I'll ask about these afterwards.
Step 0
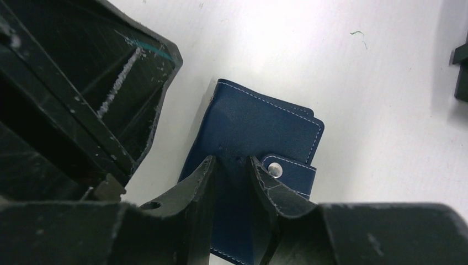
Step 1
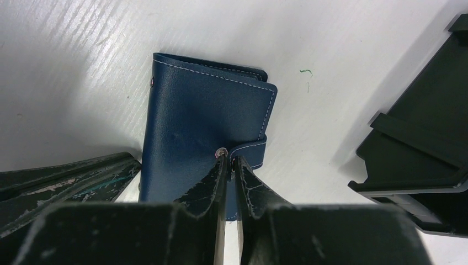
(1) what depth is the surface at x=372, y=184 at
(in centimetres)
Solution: 17.6 cm
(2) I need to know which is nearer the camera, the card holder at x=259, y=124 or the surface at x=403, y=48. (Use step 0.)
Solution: The card holder at x=259, y=124
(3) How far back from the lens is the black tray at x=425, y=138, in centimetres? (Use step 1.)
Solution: 15.8 cm
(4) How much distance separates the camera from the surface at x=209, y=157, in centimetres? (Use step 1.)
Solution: 15.7 cm
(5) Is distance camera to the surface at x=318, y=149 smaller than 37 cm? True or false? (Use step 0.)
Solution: True
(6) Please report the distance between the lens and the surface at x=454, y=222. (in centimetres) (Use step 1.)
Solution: 20.6 cm
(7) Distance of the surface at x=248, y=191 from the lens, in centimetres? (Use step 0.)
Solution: 15.1 cm
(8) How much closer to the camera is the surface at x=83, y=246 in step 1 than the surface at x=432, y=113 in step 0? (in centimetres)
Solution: 15.1 cm
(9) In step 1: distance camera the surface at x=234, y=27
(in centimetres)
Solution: 14.6 cm
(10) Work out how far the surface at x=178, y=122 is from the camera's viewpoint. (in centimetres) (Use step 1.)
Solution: 14.4 cm
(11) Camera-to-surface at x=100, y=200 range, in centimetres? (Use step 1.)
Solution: 13.7 cm
